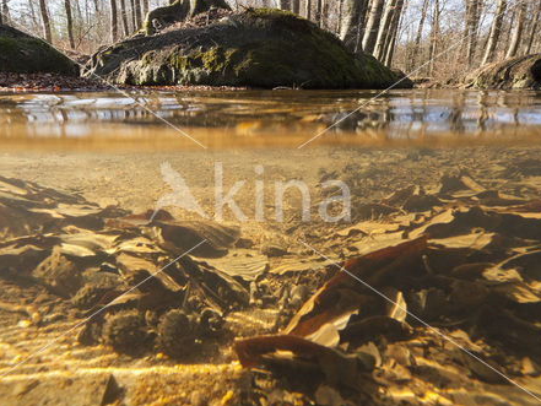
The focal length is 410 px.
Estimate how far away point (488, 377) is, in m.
0.998
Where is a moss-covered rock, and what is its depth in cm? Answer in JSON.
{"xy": [244, 55], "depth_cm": 414.9}
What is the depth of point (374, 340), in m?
1.034
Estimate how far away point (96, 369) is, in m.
1.013
